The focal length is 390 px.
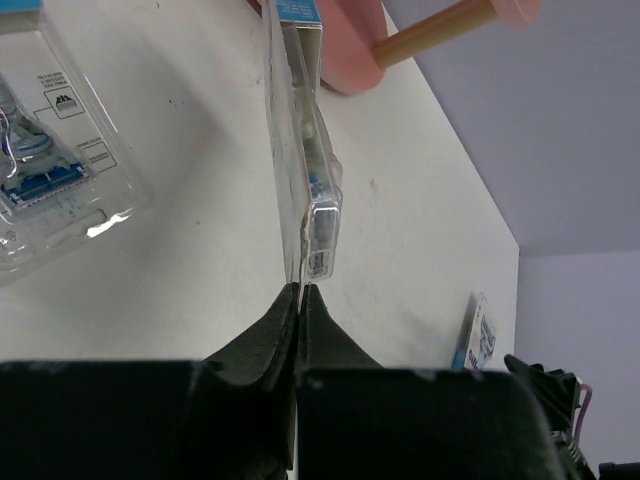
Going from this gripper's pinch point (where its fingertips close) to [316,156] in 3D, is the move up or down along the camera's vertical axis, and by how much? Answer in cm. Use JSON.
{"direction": "up", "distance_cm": 4.6}

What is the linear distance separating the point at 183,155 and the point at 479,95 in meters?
0.542

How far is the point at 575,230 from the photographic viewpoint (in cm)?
87.1

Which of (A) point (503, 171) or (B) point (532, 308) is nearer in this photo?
(A) point (503, 171)

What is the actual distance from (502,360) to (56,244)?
0.816 metres

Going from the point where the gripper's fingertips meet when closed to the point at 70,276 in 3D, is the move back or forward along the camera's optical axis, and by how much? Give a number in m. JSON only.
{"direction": "forward", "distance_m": 0.074}

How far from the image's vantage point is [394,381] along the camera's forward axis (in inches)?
1.29

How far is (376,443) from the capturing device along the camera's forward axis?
0.098 ft

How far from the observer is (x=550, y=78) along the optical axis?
0.582 meters

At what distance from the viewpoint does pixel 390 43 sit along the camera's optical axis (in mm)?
439

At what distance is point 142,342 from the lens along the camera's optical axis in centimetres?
25.1

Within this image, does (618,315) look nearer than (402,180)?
No

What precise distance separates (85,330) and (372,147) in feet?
1.217

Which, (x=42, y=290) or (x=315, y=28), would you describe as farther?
(x=42, y=290)

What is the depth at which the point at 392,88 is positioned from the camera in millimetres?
540

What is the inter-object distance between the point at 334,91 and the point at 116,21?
0.237 metres

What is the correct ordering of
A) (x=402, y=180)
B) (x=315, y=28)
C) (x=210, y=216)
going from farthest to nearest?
(x=402, y=180) > (x=210, y=216) > (x=315, y=28)

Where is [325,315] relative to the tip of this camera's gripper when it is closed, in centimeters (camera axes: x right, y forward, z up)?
(0.7, -4.1, -0.2)

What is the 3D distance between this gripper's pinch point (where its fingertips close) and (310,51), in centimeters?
9.5

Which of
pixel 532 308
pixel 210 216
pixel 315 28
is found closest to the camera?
pixel 315 28

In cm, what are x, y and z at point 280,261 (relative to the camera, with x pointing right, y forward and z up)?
(-3.3, 35.1, -1.5)

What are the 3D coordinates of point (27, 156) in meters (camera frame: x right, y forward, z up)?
(-0.154, 0.205, 0.047)

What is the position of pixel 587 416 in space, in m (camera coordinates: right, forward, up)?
(0.541, 0.779, -0.344)

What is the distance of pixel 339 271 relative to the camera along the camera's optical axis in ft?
1.361

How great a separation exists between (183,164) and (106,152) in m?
0.055

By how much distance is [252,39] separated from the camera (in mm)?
348

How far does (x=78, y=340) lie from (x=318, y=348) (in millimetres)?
198
